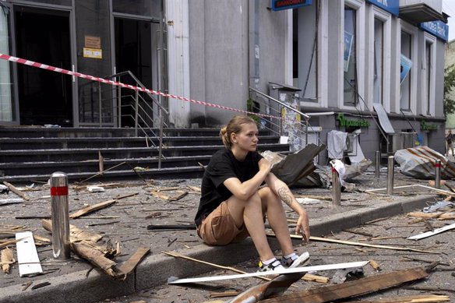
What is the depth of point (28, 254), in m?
4.375
